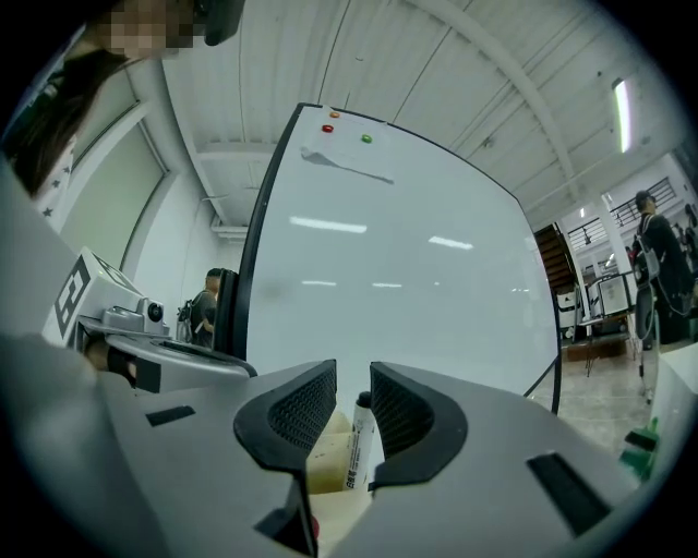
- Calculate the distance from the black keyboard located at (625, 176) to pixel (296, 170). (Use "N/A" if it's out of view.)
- N/A
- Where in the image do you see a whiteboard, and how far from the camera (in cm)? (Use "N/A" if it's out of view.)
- (402, 283), 25.9 centimetres
